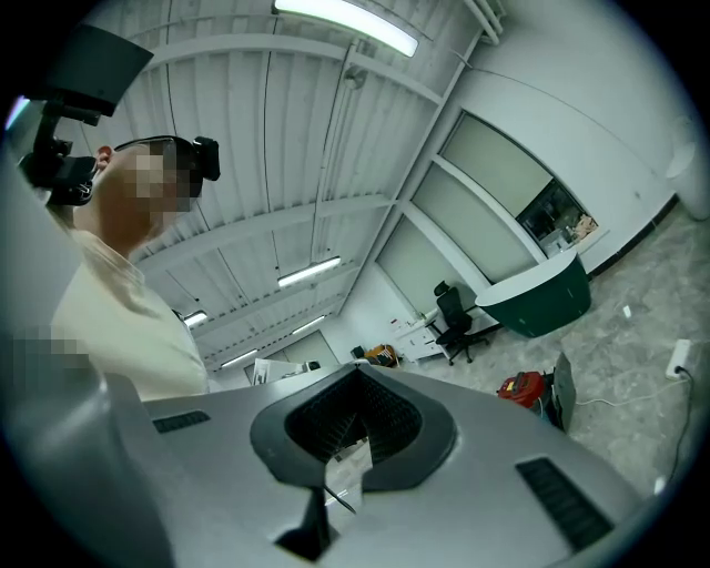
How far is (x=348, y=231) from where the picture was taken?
10.191 ft

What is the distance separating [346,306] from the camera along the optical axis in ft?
20.71

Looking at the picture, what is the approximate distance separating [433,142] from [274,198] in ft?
7.68

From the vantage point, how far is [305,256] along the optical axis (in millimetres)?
2936

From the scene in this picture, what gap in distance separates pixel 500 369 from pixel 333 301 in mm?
4787

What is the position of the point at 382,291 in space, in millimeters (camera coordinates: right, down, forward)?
(696, 196, 4258)

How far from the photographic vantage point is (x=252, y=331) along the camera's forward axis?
4.07 meters

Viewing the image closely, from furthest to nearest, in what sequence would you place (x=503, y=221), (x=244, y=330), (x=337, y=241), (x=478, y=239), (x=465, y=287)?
1. (x=244, y=330)
2. (x=337, y=241)
3. (x=465, y=287)
4. (x=478, y=239)
5. (x=503, y=221)

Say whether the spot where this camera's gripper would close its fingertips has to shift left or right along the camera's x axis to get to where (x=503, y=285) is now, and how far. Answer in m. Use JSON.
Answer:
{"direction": "right", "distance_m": 1.986}

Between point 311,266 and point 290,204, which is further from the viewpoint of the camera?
point 311,266

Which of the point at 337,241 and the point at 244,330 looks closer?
the point at 337,241

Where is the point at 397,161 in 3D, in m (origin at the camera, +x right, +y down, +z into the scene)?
(0.665, -1.914, 2.229)

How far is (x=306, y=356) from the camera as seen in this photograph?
557.7cm

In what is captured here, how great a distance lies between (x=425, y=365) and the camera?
3.02 meters

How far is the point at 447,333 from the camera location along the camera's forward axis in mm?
2455

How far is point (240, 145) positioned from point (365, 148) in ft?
4.76

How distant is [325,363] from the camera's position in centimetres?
558.7

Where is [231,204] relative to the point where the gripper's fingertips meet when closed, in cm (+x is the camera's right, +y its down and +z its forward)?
(-129.1, -88.2, 131.2)

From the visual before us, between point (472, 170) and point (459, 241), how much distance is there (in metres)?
1.09

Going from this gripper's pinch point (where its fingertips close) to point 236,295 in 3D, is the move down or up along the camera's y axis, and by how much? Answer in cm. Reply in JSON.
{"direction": "down", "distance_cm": 16.0}

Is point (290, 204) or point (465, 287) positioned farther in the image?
point (465, 287)

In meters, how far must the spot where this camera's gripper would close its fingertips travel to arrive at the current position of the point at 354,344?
6.34

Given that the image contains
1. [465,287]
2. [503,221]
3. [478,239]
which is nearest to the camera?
[503,221]

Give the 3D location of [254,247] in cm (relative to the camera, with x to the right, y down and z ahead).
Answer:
(-139.0, -49.4, 208.0)

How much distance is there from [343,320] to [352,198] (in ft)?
16.43

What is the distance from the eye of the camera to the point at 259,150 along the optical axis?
116.1 cm

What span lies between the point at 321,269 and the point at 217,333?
290.9 cm
